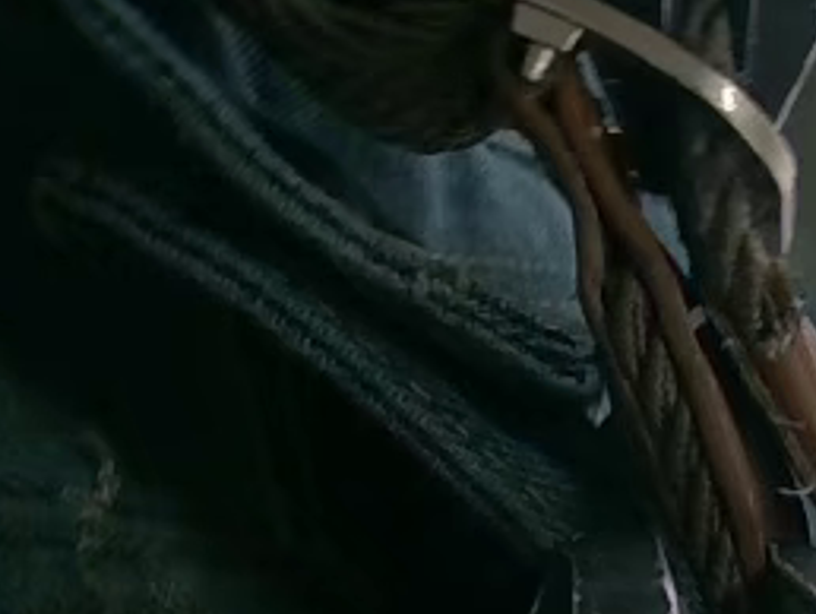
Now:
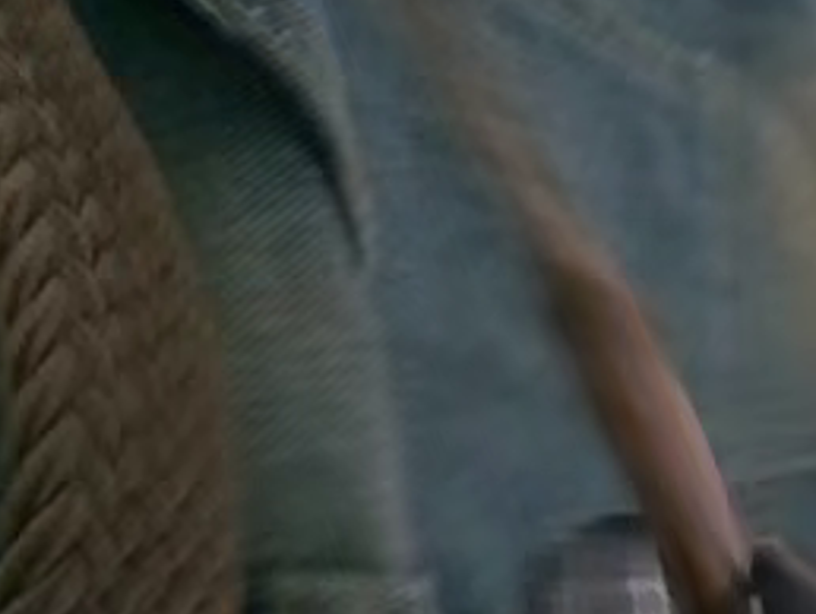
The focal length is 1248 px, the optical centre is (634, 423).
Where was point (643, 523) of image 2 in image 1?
on the gripper
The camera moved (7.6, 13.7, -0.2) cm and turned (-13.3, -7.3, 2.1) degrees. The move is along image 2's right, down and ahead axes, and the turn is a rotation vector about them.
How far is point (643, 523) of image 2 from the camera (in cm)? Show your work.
Same point in image 1: it moves with the camera, so can't triangulate
Depth ≈ 10.2 cm
